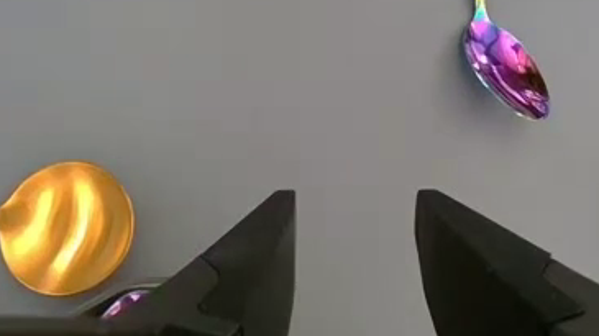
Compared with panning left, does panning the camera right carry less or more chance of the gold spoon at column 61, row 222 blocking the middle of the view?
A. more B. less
B. less
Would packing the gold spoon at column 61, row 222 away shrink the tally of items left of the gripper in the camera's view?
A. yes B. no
A. yes
